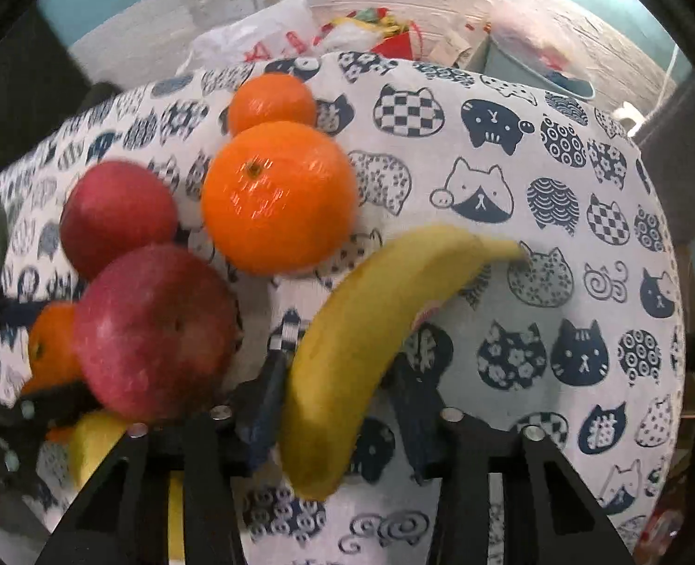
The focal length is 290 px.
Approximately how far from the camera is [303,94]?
4.61 inches

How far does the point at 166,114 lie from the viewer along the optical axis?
0.499 ft

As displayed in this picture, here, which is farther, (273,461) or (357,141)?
(357,141)

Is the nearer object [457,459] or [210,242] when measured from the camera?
[457,459]

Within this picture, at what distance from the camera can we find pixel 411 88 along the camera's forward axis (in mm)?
133

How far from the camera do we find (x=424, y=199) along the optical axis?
0.465ft

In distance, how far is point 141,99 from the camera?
15.6 cm

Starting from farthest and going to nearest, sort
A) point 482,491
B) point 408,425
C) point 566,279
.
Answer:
1. point 566,279
2. point 408,425
3. point 482,491

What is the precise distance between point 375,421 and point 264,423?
0.194 ft

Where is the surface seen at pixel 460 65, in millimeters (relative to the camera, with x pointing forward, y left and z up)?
(426, -233, 440)

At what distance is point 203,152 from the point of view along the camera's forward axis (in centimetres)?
14.9

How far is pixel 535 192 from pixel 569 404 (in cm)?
11.9

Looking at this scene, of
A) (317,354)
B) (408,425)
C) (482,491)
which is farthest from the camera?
(317,354)

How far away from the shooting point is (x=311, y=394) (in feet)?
0.300

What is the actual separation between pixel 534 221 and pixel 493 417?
0.352ft

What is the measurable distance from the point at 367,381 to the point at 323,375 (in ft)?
0.052

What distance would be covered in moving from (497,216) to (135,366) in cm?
17.5

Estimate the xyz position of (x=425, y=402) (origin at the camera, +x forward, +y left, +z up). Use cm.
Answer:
(8.4, -2.5, -3.8)

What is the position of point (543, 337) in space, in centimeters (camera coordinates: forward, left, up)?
(12.0, -10.0, -2.7)

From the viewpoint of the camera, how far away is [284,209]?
9.3cm

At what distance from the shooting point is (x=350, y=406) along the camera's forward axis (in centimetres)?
9.3

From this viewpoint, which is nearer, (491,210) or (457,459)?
(457,459)

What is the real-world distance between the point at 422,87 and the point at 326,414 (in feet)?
0.553
